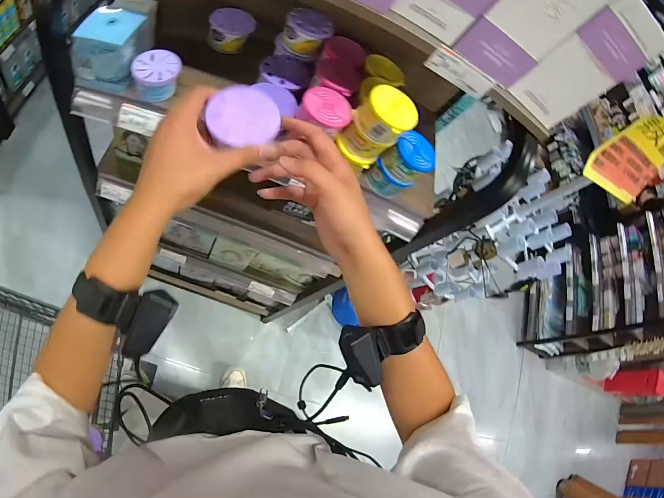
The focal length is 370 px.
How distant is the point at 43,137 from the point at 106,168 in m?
1.15

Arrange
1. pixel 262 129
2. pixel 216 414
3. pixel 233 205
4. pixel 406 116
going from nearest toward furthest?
1. pixel 262 129
2. pixel 216 414
3. pixel 406 116
4. pixel 233 205

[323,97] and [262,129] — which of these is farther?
[323,97]

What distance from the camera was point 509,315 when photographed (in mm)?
2130

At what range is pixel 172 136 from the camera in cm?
31.0

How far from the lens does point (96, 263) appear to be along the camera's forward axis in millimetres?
281

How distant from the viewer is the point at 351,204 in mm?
342

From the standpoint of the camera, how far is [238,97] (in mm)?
355

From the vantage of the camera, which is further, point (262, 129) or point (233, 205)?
point (233, 205)

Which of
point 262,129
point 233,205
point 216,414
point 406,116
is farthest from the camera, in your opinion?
point 233,205

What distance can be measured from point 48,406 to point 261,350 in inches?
50.19

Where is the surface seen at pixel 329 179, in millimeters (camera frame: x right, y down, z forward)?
(-1, -64, 337)

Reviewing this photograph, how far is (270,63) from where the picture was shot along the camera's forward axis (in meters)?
0.51

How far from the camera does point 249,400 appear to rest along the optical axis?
458mm

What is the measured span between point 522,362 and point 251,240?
2066 mm

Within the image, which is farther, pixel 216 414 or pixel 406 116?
pixel 406 116

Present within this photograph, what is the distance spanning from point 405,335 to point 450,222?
283 millimetres

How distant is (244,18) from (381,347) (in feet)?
1.79

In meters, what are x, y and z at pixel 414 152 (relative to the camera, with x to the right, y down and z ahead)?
(0.122, -0.139, 0.514)

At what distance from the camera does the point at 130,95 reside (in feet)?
1.49

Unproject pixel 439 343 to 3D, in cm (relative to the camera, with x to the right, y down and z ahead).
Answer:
(60.1, 49.6, 192.7)

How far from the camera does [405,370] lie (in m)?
0.39

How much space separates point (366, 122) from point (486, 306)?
1.87 meters
